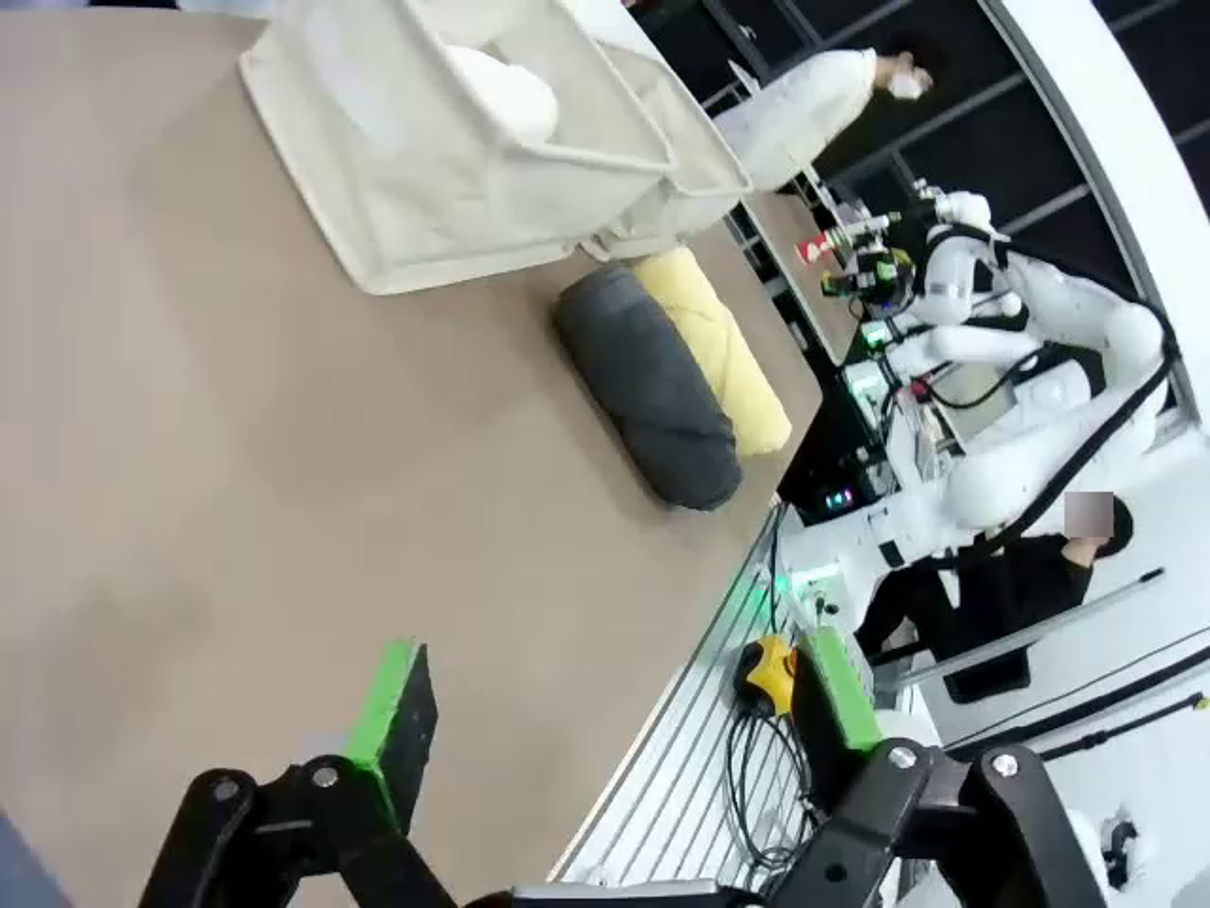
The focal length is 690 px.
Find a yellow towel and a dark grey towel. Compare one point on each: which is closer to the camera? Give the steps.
Yellow towel: pixel (670, 275), depth ~ 64.8 cm
Dark grey towel: pixel (632, 358), depth ~ 51.1 cm
Comparison: 51.1 < 64.8
Closer: dark grey towel
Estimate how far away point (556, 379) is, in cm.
51.3
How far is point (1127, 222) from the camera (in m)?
2.819
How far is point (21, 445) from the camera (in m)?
0.198
